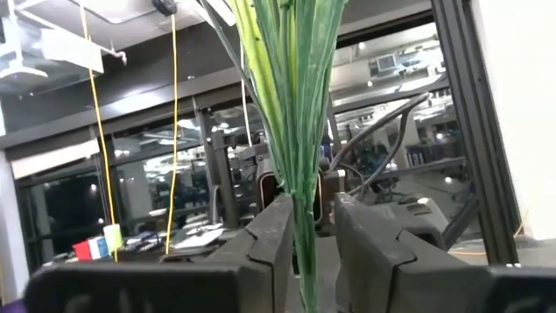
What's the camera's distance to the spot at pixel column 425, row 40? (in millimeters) 3241 mm
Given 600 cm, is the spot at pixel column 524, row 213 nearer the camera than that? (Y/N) Y
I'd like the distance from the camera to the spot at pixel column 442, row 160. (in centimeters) 315.0 cm
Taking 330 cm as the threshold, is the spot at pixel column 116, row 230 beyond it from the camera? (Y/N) N
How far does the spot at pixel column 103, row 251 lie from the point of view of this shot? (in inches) 82.3 in
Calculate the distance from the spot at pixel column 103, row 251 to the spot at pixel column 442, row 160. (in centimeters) 338.3 cm
